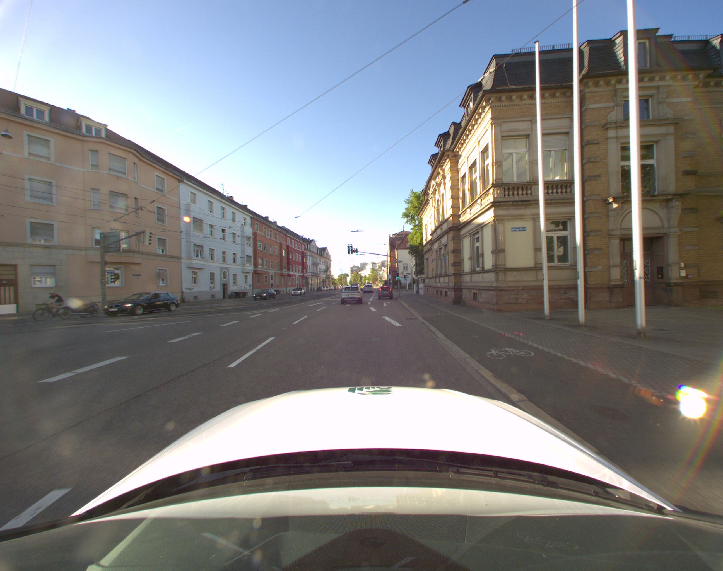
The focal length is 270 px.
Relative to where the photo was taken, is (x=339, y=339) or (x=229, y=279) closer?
(x=339, y=339)

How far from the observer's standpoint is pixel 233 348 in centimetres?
646

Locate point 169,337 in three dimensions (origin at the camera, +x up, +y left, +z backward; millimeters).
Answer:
(-1578, 5923, -8119)

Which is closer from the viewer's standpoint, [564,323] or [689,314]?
[564,323]

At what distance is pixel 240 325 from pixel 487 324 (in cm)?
903

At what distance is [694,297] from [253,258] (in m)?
53.1

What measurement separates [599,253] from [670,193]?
138 inches

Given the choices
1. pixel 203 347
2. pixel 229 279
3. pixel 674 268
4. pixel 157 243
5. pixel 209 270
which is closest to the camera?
pixel 203 347

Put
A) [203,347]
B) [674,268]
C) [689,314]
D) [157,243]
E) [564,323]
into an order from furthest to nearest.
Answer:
[157,243]
[674,268]
[689,314]
[564,323]
[203,347]

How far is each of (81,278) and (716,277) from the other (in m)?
41.8

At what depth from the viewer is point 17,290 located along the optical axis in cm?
2092

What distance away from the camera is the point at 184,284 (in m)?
33.0

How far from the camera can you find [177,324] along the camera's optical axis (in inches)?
423

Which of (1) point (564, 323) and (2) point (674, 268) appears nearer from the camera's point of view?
(1) point (564, 323)

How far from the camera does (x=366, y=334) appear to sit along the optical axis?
26.7 ft

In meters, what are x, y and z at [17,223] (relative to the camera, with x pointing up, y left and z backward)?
(4.53, 26.67, -20.66)

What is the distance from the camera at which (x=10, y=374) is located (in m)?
4.76

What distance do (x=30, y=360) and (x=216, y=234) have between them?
38212 mm

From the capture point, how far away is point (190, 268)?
111ft

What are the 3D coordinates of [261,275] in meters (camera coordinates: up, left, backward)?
(1.61, 21.06, -54.36)

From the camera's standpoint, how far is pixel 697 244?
11584mm

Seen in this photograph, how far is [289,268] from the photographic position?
227 ft

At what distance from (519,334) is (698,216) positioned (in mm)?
12741
